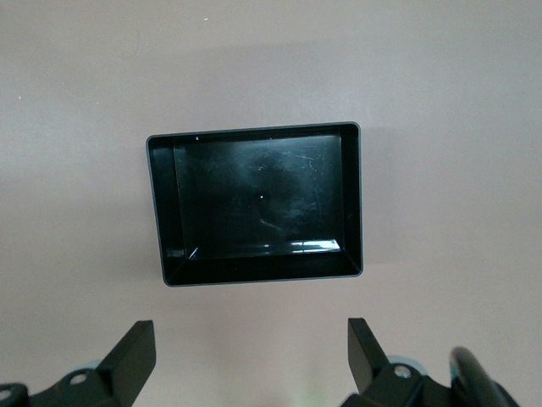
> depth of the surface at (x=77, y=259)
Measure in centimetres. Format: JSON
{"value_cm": 62.8}
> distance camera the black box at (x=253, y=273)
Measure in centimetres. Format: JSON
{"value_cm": 53.4}
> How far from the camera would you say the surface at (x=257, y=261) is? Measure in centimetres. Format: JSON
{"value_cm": 57.4}
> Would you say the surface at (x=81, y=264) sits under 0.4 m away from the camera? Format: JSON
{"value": false}
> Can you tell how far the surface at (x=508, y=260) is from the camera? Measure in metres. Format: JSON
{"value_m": 0.608}
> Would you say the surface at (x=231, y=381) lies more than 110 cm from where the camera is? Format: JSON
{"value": false}
